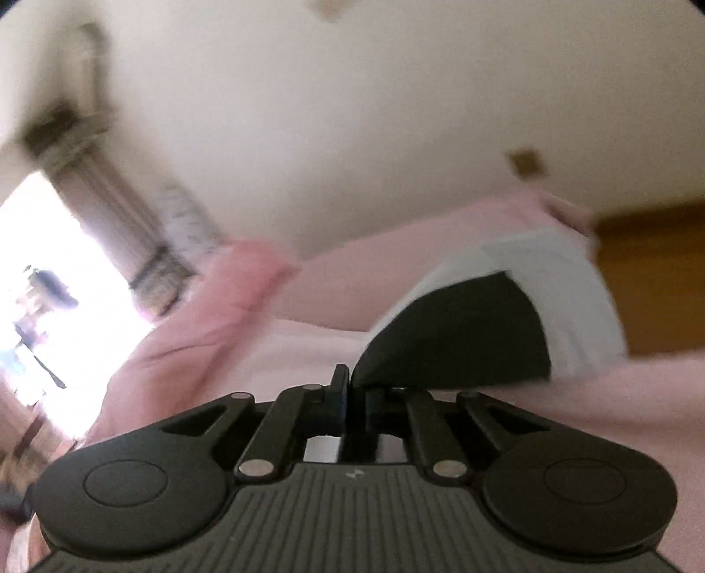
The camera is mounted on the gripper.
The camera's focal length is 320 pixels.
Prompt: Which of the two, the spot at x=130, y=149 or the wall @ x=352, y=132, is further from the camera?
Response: Farther: the spot at x=130, y=149

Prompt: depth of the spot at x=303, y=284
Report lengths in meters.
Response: Close to 0.579 meters.

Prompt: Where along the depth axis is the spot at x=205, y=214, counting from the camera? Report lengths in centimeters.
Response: It's 200.1 centimeters away.

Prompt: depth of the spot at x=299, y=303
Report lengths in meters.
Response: Its depth is about 0.515 meters.

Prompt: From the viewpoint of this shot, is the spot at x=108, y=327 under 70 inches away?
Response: no

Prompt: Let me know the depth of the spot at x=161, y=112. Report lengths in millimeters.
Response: It's roughly 1359 millimeters from the lens.

